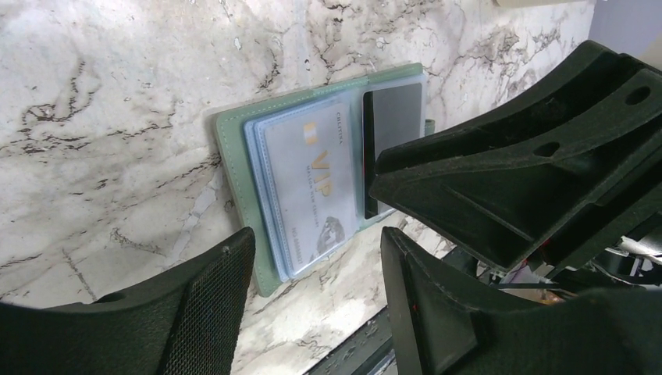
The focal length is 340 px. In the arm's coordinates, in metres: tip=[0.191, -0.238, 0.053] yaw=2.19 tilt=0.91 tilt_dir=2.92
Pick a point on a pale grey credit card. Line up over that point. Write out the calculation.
Pale grey credit card: at (307, 141)
Where the gripper would land: (272, 212)
Offset right in the image ≈ 0.024 m
Offset up in the image ≈ 0.035 m
Image right, in the arm's axes = (cos(yaw), sin(yaw)) = (cos(2.19), sin(2.19)) = (-0.580, 0.814)
Image up, in the arm's axes = (-sin(yaw), cos(yaw)) = (-0.814, -0.580)
Move = offset right × image right + offset up × image up = 0.024 × (-0.580, 0.814) + 0.035 × (-0.814, -0.580) = (-0.042, -0.001) m
Target = tip + move = (0.191, -0.238) + (-0.042, -0.001) = (0.149, -0.239) m
Length of the move = √((-0.042)² + (-0.001)²) = 0.042 m
Already lined up (within 0.02 m)? 0.042 ≥ 0.02, so no
